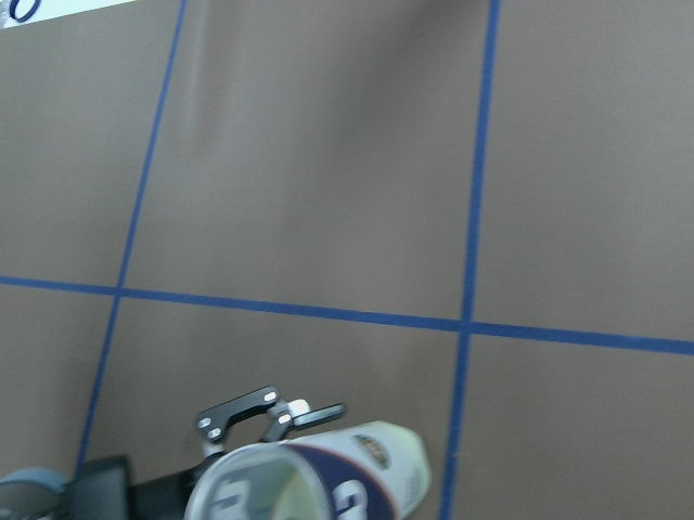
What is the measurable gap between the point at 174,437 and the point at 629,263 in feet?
1.48

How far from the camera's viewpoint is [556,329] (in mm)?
398

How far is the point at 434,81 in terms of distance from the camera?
1.594 feet

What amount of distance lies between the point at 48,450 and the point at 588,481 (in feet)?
1.84

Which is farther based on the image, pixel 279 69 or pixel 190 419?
pixel 279 69

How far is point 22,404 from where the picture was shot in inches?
23.70

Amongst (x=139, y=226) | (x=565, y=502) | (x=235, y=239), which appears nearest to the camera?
(x=565, y=502)

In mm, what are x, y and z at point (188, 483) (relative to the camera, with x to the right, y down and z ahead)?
(-101, 144, 318)

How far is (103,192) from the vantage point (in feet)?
2.06

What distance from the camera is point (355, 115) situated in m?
0.51

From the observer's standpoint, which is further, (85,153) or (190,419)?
(85,153)

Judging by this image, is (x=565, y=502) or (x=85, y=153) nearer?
(x=565, y=502)

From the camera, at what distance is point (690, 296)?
14.51 inches

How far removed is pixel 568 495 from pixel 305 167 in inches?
14.72

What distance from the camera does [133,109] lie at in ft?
2.10

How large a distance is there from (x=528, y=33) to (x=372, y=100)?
0.16 m

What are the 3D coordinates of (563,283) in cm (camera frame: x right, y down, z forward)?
(17.4, 2.0, 40.3)

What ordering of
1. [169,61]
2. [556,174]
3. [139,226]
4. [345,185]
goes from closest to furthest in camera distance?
[556,174] < [345,185] < [139,226] < [169,61]

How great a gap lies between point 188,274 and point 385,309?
23.1cm

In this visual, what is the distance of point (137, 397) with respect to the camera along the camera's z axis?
540mm

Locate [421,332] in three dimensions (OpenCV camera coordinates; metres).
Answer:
(0.065, 0.065, 0.438)

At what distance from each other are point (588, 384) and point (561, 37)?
0.30 meters

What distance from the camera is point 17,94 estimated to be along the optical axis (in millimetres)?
745
